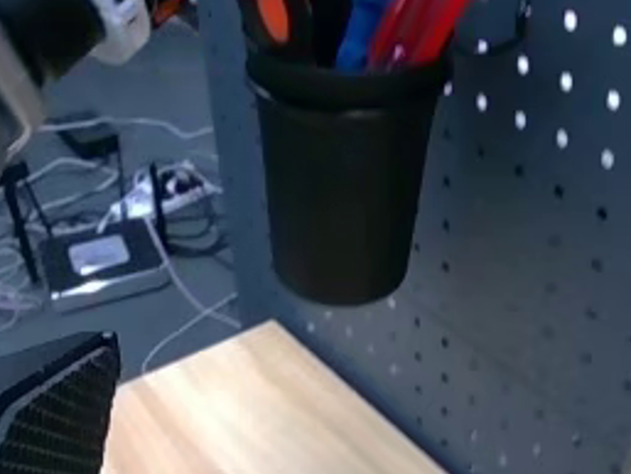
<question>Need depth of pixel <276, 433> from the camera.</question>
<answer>around 60.6 cm</answer>
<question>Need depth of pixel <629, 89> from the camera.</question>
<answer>around 32.8 cm</answer>
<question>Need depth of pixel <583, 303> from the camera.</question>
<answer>around 39.3 cm</answer>
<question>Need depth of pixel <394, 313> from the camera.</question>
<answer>around 55.8 cm</answer>
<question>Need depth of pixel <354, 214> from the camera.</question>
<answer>around 36.2 cm</answer>
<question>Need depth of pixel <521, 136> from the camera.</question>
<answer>around 38.9 cm</answer>
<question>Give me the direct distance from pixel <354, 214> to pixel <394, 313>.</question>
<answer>around 20.5 cm</answer>
